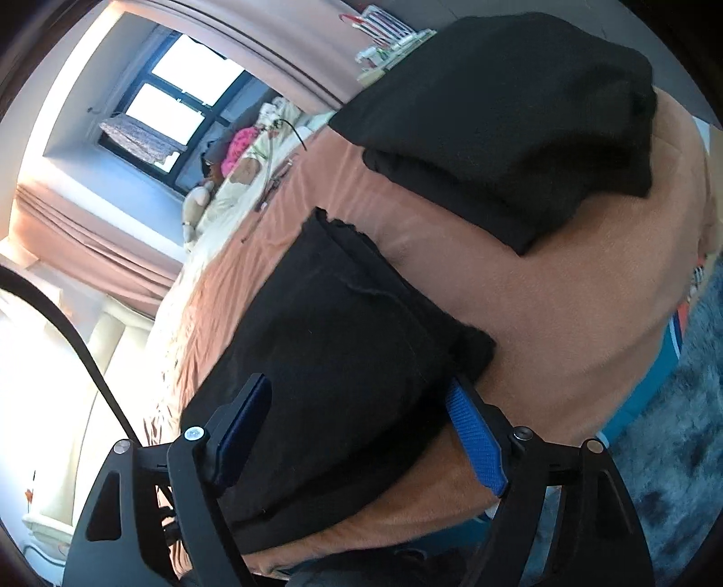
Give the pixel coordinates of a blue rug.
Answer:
(669,452)

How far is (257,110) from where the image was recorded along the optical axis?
1.192 meters

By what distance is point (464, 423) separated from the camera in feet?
0.295

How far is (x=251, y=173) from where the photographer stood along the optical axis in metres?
1.209

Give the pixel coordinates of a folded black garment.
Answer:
[520, 122]

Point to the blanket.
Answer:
[565,307]

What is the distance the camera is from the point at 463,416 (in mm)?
92

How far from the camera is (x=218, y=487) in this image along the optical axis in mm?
58

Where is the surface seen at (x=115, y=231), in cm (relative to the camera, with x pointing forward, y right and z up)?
(100.0, -118.5, 36.8)

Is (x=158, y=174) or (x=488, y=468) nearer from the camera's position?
(x=488, y=468)

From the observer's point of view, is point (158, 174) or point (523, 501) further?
point (158, 174)

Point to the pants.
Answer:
(335, 343)

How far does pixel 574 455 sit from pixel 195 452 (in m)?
0.109

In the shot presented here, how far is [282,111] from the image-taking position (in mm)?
1159

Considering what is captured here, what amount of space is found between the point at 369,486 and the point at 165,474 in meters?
0.123

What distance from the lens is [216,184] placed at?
50.53 inches

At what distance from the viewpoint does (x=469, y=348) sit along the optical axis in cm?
14.0

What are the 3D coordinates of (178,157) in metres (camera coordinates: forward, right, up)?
(1.386, -1.139, 0.951)

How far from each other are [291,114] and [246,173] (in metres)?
0.381

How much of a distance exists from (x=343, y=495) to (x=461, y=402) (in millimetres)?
108
